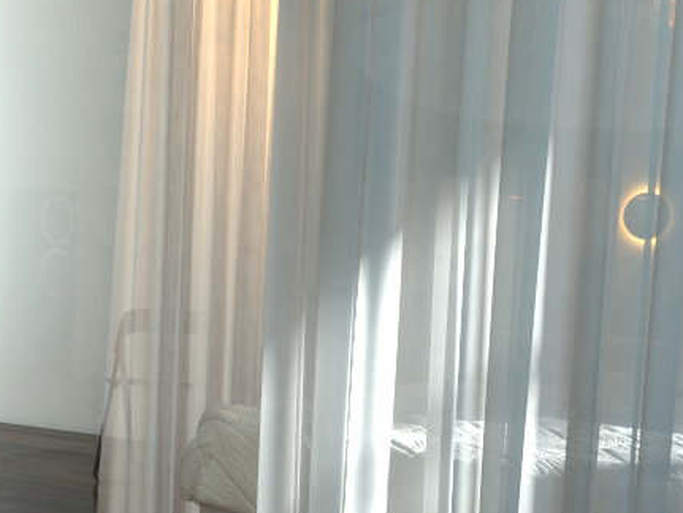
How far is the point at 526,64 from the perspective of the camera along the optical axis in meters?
2.99

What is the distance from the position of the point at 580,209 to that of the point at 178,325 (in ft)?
3.53

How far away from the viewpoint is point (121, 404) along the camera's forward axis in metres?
3.54

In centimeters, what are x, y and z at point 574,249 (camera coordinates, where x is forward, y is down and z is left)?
(291, -1, -48)

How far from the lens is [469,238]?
304cm

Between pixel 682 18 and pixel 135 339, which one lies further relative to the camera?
pixel 135 339

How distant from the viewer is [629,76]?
287cm

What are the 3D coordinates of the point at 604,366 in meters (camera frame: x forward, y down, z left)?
(2.87, 0.23, -0.54)

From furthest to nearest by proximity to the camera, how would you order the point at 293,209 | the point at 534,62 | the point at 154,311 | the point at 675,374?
the point at 154,311 → the point at 293,209 → the point at 534,62 → the point at 675,374

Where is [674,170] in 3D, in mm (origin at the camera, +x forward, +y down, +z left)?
(2811, -166, -653)

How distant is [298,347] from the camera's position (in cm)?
326

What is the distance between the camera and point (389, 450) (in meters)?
3.13

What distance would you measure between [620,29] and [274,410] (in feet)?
3.79

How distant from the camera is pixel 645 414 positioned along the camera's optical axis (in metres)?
2.82

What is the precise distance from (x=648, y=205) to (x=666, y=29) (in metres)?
0.34

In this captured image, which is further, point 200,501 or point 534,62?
point 200,501

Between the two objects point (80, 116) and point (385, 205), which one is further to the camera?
point (80, 116)

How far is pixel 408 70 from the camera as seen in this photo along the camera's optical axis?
3.14 metres

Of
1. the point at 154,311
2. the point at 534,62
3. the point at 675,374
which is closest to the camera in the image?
the point at 675,374

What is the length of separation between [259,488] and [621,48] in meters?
1.30

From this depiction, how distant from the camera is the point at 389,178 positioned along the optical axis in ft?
10.3

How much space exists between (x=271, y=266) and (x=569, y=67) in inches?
32.9

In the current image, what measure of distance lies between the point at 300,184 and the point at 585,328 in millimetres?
775
